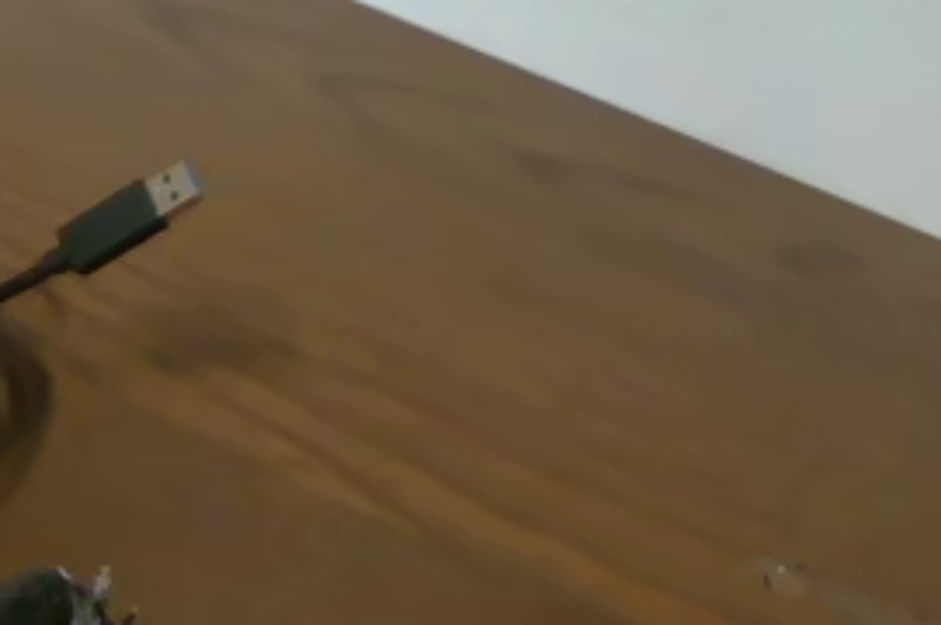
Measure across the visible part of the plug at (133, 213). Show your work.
Real size: about 4.7 cm
Endpoints: (50, 267), (196, 174)
Apparent size = sqrt((196 - 50)^2 + (267 - 174)^2) = 173 px
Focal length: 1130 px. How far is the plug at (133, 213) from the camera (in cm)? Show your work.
Distance from the camera = focal length * real size / apparent size = 1130 * 4.7 / 173 = 30.7 cm
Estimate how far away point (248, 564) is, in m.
0.30
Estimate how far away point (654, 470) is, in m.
0.38
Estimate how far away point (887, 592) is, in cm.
36.7
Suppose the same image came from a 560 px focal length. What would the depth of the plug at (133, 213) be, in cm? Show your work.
Distance from the camera = focal length * real size / apparent size = 560 * 4.7 / 173 = 15.2 cm
